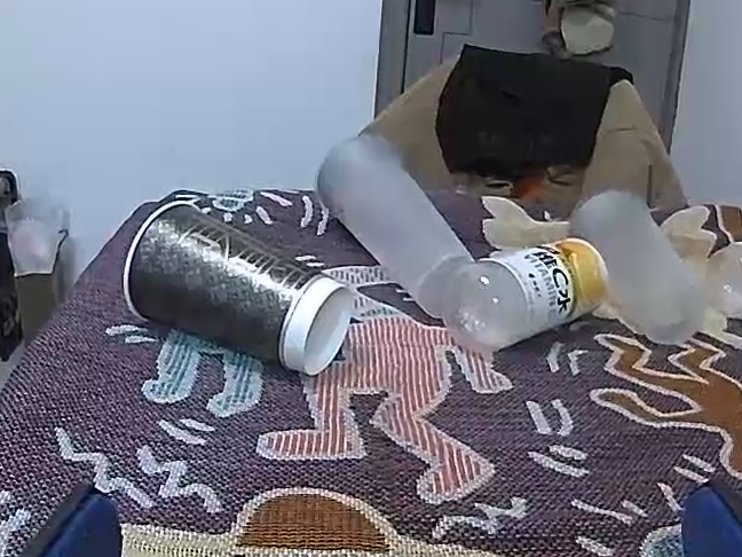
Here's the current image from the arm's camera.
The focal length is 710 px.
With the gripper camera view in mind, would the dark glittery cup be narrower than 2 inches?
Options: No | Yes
No
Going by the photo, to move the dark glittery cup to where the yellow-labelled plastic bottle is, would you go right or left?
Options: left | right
right
